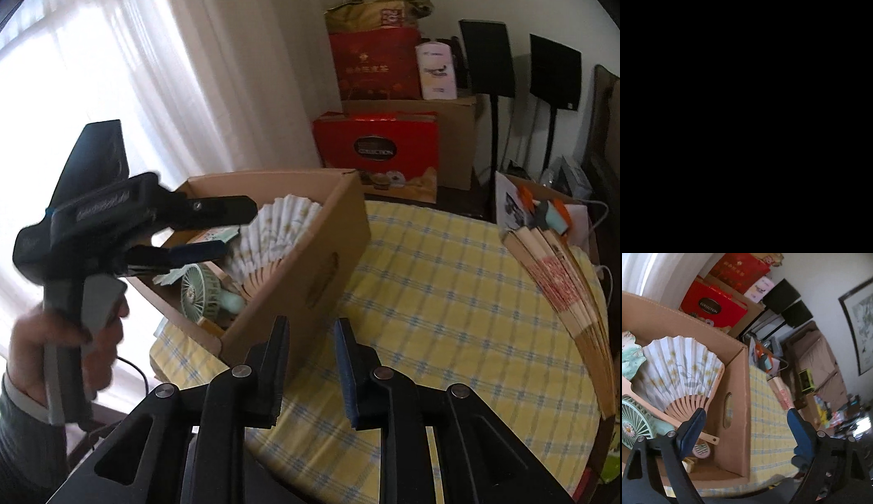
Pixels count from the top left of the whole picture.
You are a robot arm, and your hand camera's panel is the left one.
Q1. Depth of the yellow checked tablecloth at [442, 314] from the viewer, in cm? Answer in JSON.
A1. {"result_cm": 25.1}

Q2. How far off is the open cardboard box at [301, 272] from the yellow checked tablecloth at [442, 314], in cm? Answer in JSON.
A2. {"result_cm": 16.6}

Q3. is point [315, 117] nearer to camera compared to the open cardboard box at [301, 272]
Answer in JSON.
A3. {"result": false}

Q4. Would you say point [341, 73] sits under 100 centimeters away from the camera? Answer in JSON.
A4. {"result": true}

